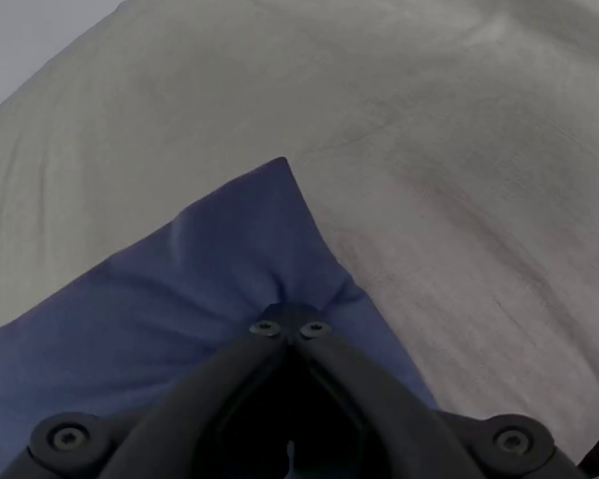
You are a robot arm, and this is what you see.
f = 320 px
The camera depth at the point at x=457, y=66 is 179 millimeters.
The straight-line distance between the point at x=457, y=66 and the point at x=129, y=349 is 250 millimeters.
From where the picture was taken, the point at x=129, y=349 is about 127 millimeters away.
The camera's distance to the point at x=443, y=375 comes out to 115 millimeters.
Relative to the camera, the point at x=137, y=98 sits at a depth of 273 millimeters.
